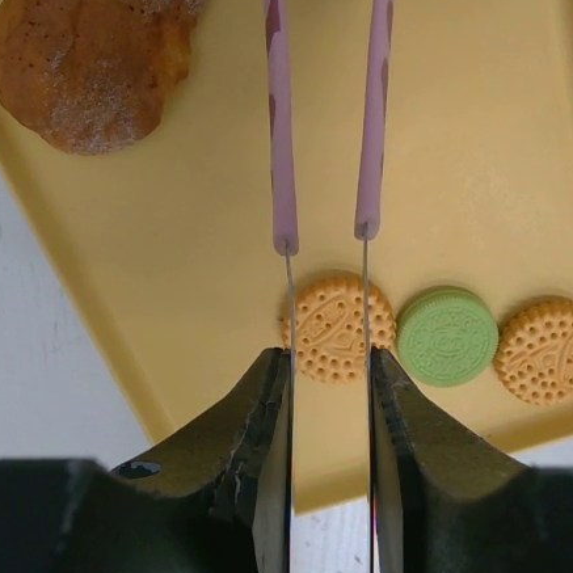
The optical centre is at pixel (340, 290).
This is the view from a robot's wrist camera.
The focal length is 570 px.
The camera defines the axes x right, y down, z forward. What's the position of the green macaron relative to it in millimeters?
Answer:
(46, 15, 247)
